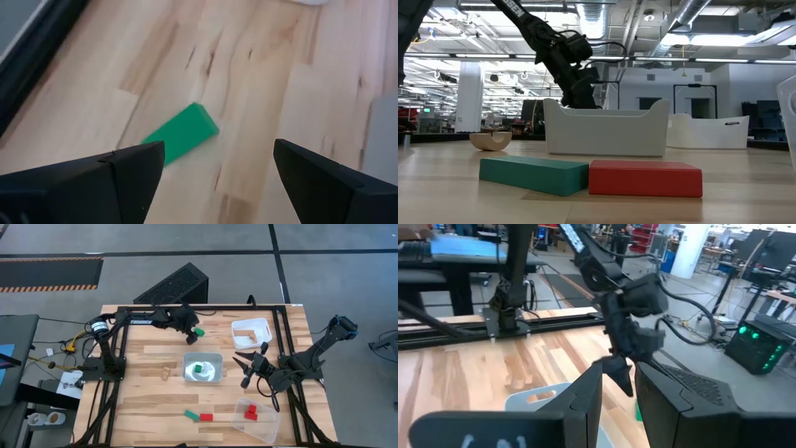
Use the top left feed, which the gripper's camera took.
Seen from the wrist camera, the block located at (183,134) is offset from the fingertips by 25mm to the left.
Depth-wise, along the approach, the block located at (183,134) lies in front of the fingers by 57mm.
